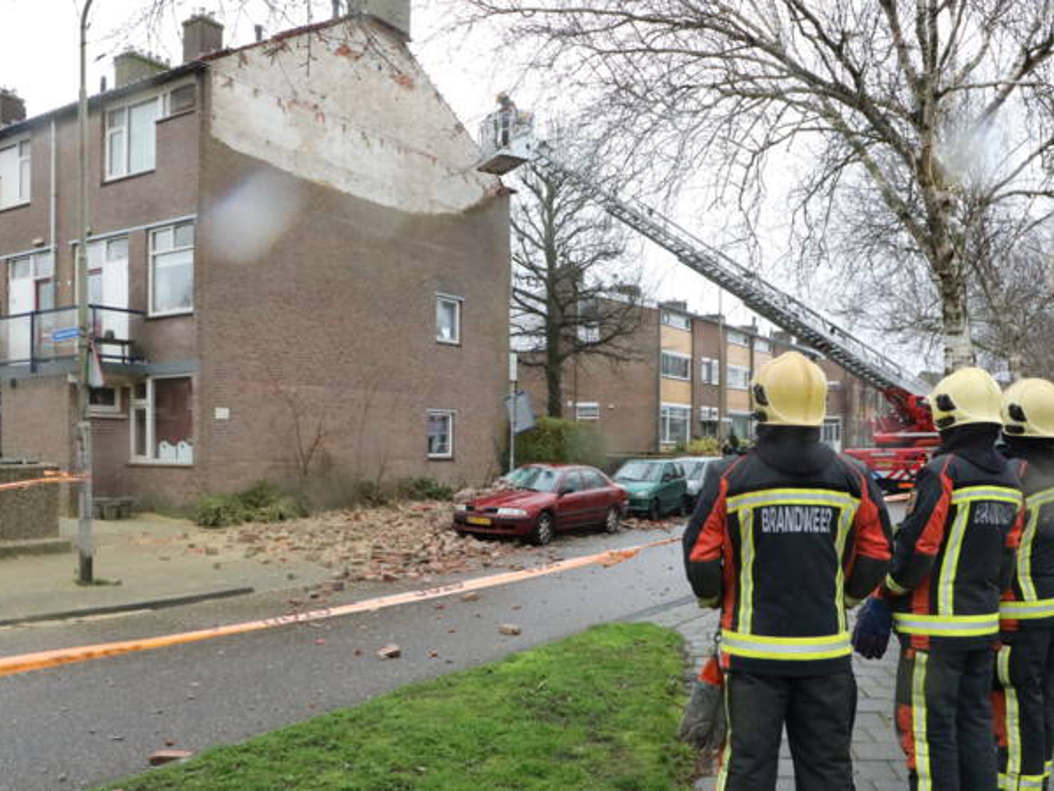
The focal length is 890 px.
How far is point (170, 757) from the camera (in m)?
4.502
